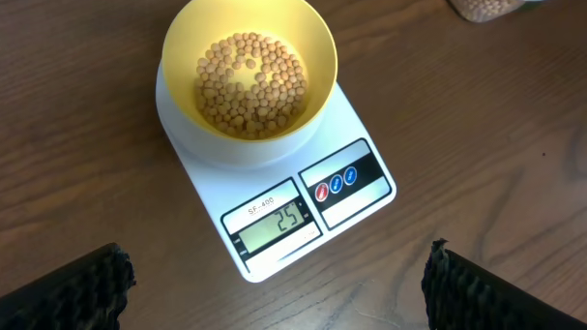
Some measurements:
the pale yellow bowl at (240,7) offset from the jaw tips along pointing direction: 0.191 m
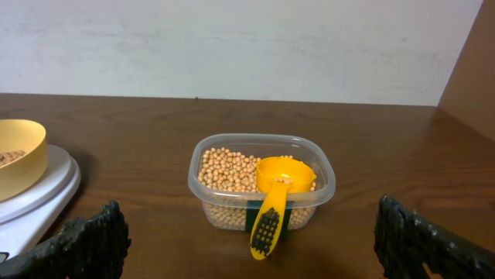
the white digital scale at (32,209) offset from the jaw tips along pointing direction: 0.138 m
